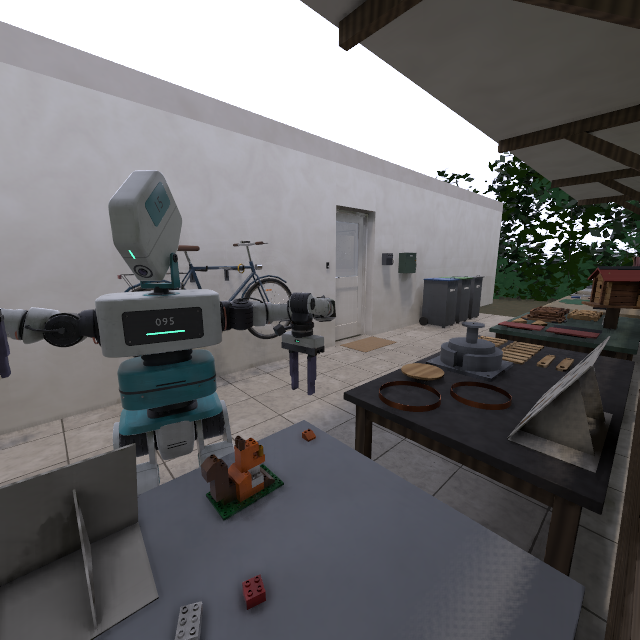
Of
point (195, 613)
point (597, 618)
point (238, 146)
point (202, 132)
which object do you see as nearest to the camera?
point (195, 613)

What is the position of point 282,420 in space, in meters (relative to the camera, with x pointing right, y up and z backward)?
(-0.308, -0.826, -2.495)

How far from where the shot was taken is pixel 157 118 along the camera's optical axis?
8.806 ft

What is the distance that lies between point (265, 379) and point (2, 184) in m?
2.586

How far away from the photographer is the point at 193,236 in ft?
9.945

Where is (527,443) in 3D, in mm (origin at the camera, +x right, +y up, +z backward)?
(585, -348, -856)

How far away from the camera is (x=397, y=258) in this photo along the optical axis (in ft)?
17.912

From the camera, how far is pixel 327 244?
13.993ft

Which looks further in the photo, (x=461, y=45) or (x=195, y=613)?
(x=461, y=45)

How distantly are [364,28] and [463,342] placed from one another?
1.494 metres

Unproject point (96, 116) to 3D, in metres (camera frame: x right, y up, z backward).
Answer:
(-1.770, 1.612, -2.405)

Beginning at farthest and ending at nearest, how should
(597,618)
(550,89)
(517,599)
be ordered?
1. (550,89)
2. (597,618)
3. (517,599)

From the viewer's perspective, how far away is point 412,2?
47.77 inches

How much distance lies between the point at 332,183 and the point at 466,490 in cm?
380.4

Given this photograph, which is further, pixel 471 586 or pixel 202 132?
pixel 202 132

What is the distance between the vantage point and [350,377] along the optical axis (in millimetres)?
3403

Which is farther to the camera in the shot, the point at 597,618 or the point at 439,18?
the point at 439,18

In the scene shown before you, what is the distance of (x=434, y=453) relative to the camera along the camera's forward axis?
6.774ft

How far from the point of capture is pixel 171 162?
280.7cm

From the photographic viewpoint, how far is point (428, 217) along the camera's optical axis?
19.600 ft

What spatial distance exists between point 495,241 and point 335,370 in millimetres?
7424

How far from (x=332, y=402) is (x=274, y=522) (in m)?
2.194

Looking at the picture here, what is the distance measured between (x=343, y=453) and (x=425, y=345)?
4083 millimetres
